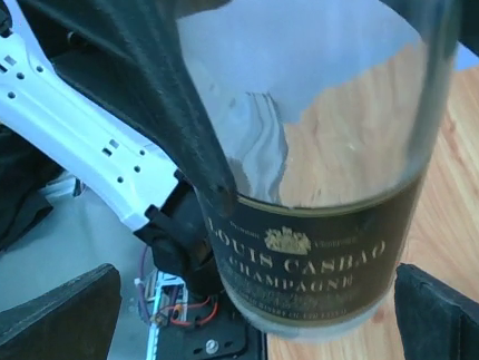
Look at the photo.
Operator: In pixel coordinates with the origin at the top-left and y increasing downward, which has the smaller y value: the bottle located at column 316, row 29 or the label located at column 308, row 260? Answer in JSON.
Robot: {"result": "the bottle"}
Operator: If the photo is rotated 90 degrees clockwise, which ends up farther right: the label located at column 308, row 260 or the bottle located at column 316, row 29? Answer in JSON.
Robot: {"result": "the bottle"}
